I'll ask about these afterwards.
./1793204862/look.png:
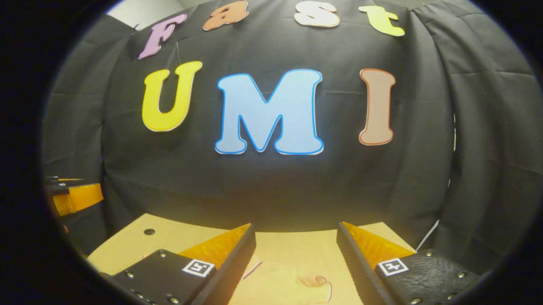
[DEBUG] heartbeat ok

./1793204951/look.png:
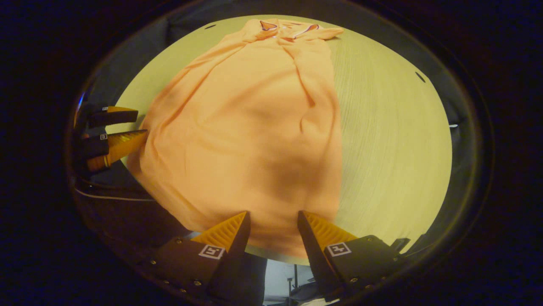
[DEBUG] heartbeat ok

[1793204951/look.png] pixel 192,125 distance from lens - 5.8 inches
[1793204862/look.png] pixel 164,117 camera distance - 23.3 inches
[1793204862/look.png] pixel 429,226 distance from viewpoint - 19.8 inches
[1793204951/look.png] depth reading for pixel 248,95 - 5.8 inches
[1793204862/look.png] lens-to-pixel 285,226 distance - 24.4 inches
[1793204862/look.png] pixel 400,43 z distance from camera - 19.1 inches
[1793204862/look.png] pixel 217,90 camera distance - 23.1 inches
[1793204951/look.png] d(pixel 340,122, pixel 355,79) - 3.7 inches
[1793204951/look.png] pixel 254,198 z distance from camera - 5.3 inches
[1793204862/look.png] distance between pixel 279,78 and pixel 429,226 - 41.5 inches
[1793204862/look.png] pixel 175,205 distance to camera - 24.8 inches
